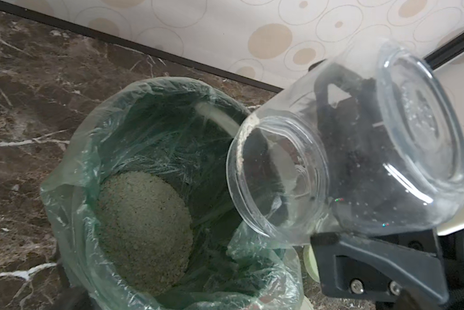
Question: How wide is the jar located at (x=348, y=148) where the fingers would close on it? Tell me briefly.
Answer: 7.3 cm, roughly.

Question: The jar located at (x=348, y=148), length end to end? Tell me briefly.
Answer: Approximately 11.8 cm.

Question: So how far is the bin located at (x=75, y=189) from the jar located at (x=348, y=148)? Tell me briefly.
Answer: Roughly 18.2 cm in a straight line.

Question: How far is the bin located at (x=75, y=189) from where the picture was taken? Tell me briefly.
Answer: The depth is 20.7 cm.

